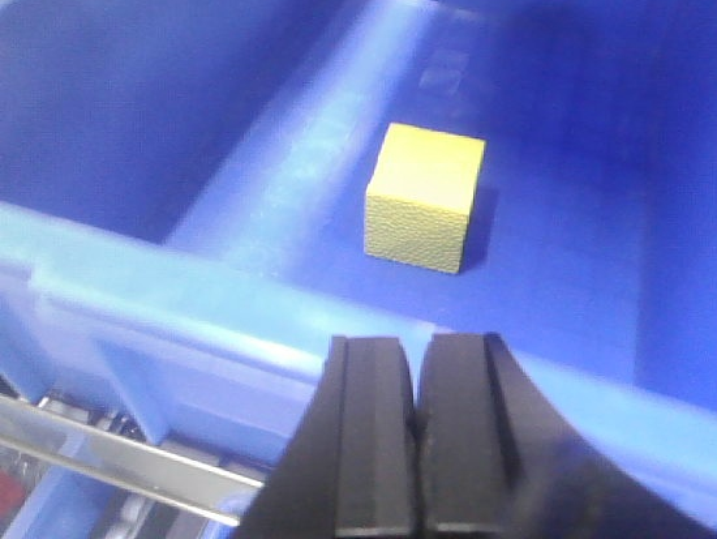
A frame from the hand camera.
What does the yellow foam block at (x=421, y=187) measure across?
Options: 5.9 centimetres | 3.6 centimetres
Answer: 5.9 centimetres
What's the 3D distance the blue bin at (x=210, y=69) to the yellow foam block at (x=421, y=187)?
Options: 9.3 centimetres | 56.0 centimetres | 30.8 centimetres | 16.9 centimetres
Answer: 16.9 centimetres
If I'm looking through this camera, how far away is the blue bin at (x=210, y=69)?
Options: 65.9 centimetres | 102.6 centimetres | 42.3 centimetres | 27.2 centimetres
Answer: 42.3 centimetres
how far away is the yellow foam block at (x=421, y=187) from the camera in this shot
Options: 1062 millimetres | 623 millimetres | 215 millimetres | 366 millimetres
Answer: 366 millimetres
